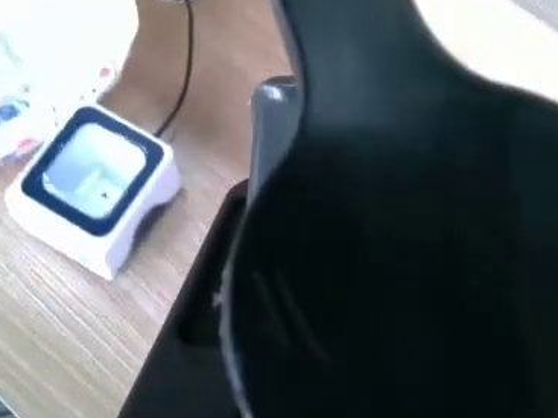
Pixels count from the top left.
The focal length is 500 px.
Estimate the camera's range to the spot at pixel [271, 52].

The depth of the spot at pixel [271, 52] is 557 millimetres.

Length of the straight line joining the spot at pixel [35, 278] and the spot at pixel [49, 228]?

distance from the spot at pixel [35, 278] to the spot at pixel [49, 228] is roughly 52 millimetres

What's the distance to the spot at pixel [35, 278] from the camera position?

Relative to the camera, the spot at pixel [35, 278] sits at a depth of 427 millimetres.

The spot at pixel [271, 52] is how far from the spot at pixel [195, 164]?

The actual distance between the spot at pixel [195, 164] and the spot at pixel [271, 52] is close to 168 millimetres.

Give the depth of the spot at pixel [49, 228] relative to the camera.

The image puts the spot at pixel [49, 228] at a depth of 408 millimetres.

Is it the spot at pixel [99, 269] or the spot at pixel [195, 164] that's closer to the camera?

Comparing the spot at pixel [99, 269] with the spot at pixel [195, 164], the nearer to the camera is the spot at pixel [99, 269].

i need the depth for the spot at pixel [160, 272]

Seen from the camera, the spot at pixel [160, 272] lies at a depth of 437 millimetres.

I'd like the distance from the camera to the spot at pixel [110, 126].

The spot at pixel [110, 126] is at a depth of 422 millimetres.

